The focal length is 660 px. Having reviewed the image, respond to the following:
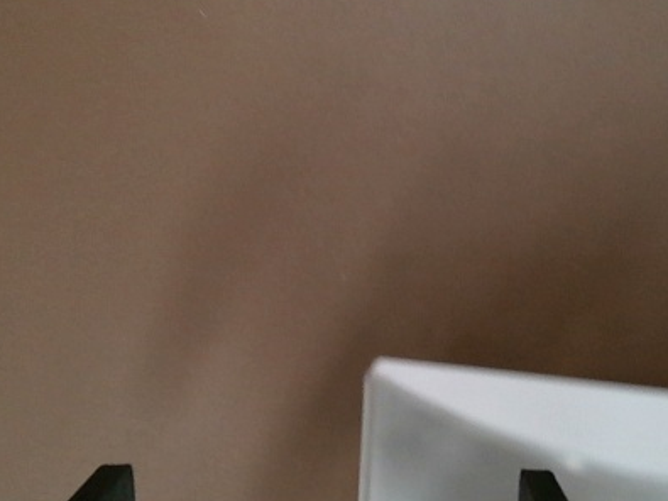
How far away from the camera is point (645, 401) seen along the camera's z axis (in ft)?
0.701

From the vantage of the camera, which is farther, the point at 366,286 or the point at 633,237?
the point at 366,286

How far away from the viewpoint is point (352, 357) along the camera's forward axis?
39.5 cm

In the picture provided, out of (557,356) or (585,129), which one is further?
(557,356)

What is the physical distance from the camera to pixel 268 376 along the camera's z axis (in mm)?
410

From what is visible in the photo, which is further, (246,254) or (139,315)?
(139,315)

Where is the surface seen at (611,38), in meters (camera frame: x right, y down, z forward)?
(0.141, -0.108, 0.321)

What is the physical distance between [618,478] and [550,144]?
0.642 feet

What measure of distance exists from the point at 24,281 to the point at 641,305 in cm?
37.7

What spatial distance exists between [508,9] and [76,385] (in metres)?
0.354

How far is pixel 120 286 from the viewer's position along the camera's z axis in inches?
16.42

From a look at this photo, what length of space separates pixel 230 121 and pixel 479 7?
14.9 centimetres

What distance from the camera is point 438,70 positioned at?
1.129ft

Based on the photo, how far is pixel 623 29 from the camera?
0.319 metres

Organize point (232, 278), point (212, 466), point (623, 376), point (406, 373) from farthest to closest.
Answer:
point (212, 466) > point (232, 278) > point (623, 376) > point (406, 373)

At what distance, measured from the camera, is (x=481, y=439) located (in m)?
0.216

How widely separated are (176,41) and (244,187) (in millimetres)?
89

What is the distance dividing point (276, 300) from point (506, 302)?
0.444 feet

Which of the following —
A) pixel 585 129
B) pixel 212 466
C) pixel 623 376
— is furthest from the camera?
pixel 212 466

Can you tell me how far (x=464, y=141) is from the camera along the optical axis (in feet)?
1.149

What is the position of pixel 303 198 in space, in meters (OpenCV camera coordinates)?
(-0.017, -0.030, 0.378)

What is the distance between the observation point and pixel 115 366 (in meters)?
0.433

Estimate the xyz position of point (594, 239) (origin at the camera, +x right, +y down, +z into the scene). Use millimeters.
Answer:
(142, -6, 347)
